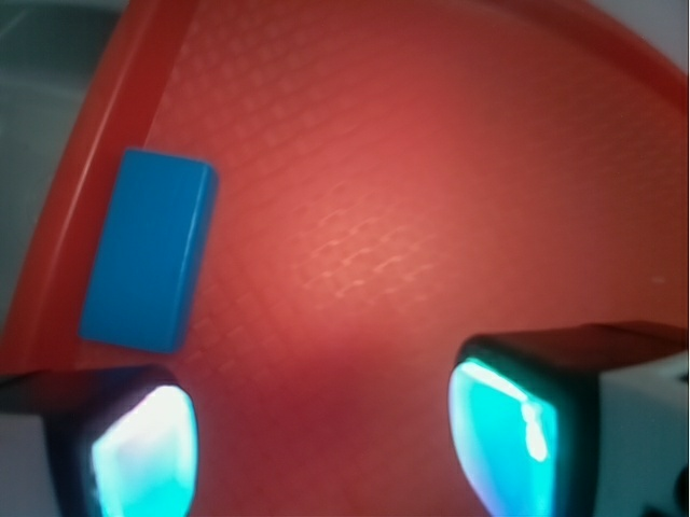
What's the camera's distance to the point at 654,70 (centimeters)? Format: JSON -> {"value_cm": 15.3}
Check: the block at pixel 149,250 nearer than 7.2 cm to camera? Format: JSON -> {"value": false}
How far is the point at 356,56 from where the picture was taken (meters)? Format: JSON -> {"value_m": 0.132}
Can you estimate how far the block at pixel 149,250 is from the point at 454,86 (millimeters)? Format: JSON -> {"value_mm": 126}
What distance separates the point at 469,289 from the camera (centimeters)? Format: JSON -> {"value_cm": 12.9}
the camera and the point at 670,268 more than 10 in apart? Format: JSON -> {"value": false}
